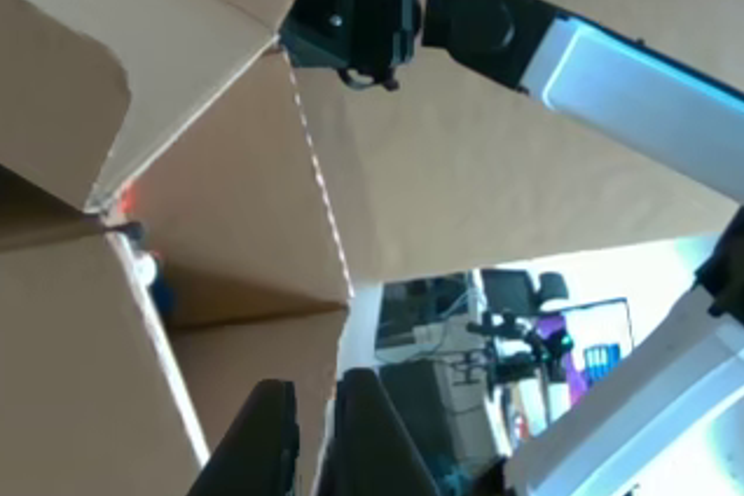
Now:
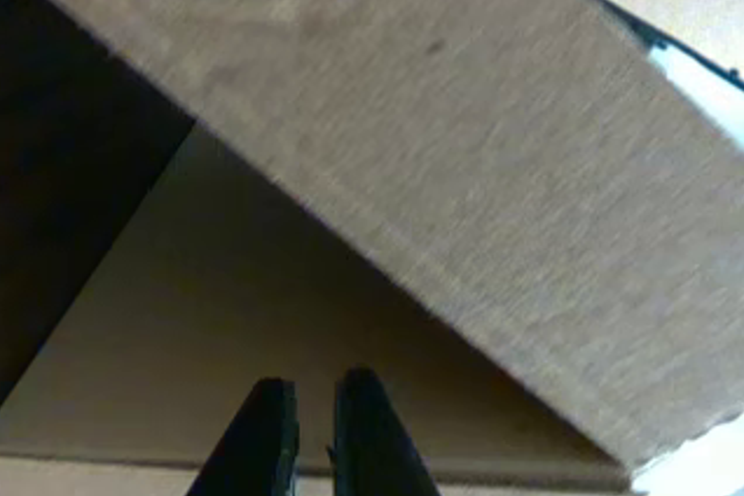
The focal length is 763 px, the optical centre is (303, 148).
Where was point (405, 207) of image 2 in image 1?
out of view
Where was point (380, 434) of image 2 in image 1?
on the gripper
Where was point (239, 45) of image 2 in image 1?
out of view
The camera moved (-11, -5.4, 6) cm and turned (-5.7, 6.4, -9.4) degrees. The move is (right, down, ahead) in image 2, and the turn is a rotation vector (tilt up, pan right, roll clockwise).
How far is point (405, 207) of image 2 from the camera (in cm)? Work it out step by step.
Match in image 1: out of view, so can't triangulate
Estimated depth ~ 8.5 cm
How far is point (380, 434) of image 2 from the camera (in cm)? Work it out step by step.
Match in image 1: it moves with the camera, so can't triangulate
Estimated depth ~ 7.6 cm
